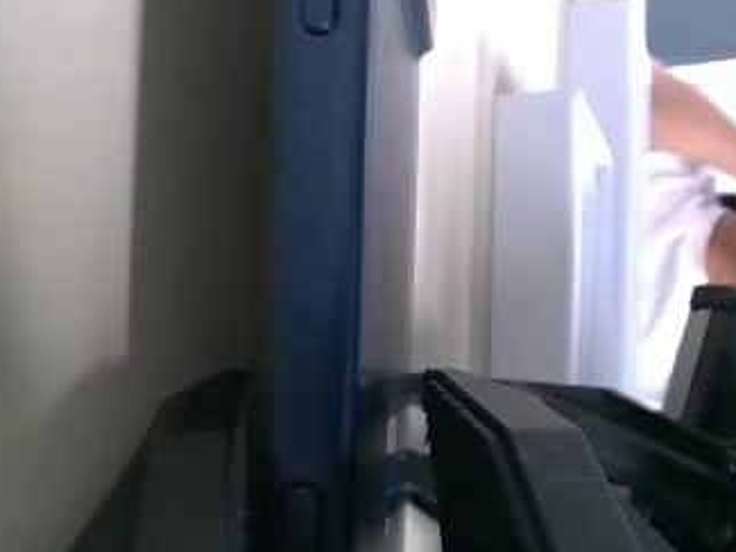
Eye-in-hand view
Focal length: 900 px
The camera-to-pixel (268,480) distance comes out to 77mm.
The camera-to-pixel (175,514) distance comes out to 65mm.
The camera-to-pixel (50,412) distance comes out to 77mm.
